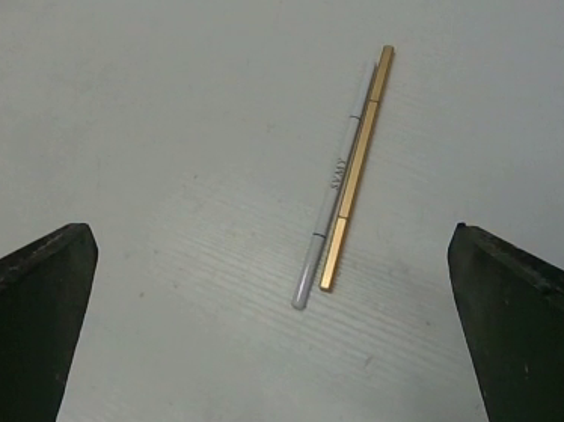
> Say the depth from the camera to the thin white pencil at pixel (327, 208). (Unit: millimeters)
327
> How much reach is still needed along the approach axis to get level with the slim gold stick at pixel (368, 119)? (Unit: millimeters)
158
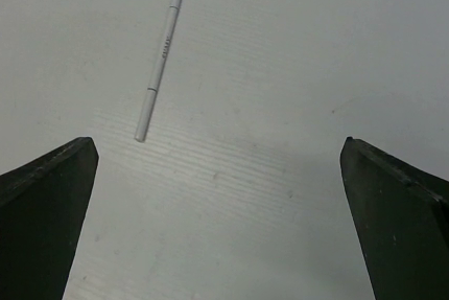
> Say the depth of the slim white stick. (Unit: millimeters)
321
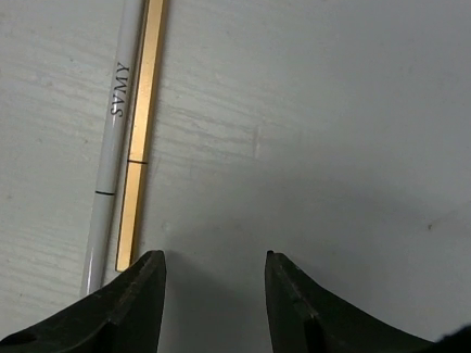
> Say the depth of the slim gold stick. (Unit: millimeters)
149
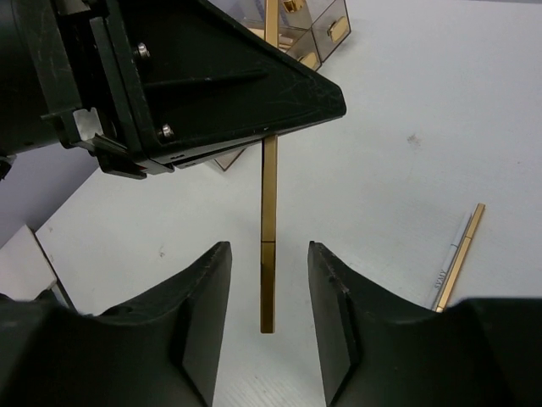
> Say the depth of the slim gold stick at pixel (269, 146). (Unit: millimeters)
138
